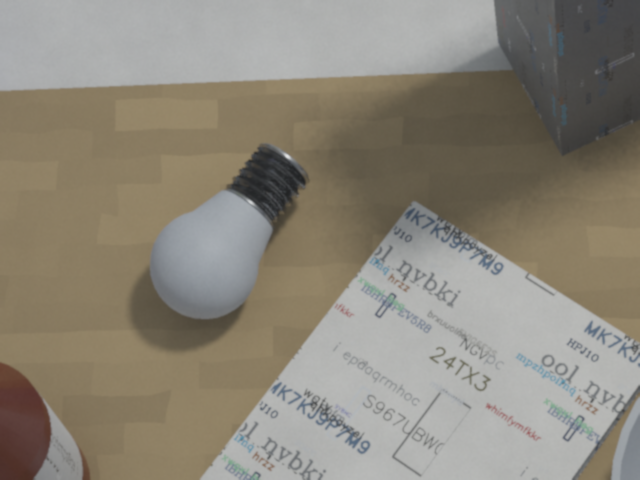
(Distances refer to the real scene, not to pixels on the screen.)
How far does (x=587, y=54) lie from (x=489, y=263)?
0.098m

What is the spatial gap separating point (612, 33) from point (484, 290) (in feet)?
0.383

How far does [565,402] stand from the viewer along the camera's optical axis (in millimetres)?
849

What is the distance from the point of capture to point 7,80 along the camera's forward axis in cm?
94.6

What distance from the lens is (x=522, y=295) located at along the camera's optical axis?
0.868m

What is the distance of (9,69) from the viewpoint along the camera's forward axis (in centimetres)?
94.8

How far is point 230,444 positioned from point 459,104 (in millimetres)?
172

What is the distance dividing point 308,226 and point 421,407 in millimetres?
95

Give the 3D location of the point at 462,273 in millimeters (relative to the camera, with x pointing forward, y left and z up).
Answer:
(874, -56, -13)

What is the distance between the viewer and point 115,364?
88.9 cm

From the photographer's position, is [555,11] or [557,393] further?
[557,393]

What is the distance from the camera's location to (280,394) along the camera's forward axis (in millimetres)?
864

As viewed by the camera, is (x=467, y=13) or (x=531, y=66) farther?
(x=467, y=13)

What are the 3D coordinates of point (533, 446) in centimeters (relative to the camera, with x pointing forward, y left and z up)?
(84.4, -8.1, -7.9)

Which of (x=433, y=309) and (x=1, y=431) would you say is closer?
(x=1, y=431)

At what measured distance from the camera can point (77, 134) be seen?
36.62 inches

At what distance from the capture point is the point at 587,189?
2.929 feet
